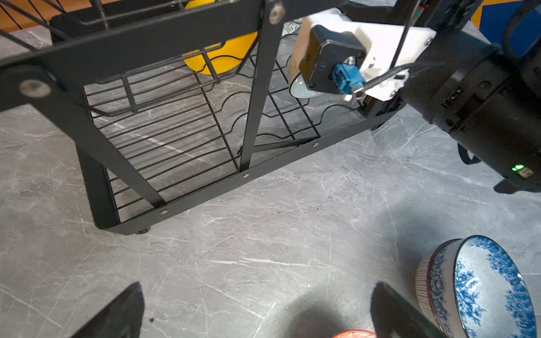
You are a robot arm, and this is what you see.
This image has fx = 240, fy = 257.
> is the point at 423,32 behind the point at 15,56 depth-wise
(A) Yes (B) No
A
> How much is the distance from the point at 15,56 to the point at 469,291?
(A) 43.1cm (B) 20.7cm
A
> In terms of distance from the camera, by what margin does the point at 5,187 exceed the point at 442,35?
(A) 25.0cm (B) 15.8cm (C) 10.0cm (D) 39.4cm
C
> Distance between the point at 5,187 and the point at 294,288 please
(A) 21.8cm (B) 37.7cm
B
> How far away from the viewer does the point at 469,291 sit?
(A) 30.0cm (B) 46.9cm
A
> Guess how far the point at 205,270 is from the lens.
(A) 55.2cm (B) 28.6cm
B
